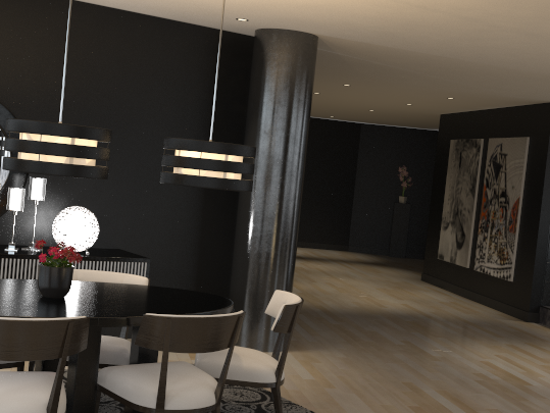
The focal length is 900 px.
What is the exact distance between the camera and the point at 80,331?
13.5 ft

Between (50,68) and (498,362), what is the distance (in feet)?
15.5

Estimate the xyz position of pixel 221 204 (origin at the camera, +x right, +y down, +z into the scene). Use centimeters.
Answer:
(-47, -2, 811)

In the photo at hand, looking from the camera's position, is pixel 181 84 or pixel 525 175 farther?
pixel 525 175

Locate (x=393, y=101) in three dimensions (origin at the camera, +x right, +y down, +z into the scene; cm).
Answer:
(174, -154, 1320)

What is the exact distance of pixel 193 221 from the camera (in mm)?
7967

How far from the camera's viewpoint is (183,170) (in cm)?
510

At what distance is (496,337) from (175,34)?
4776mm

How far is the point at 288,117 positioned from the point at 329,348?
2139mm

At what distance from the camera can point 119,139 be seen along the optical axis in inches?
296

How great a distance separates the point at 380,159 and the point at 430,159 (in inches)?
41.2

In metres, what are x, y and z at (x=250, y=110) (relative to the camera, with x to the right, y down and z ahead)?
(-0.21, -0.82, 7.73)

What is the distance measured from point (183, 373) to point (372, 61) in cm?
510

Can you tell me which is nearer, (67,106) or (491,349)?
(67,106)

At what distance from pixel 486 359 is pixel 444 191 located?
6.08m

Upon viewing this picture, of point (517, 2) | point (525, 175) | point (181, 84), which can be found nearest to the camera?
point (517, 2)

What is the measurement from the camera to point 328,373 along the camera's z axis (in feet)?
23.2

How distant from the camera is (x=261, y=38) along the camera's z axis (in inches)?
301

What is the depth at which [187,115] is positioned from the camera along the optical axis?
7842 mm

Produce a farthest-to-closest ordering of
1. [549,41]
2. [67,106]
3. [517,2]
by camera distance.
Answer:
[67,106] > [549,41] > [517,2]

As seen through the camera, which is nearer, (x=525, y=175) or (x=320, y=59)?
(x=320, y=59)

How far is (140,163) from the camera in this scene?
25.1ft

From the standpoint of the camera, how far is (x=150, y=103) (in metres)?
7.64
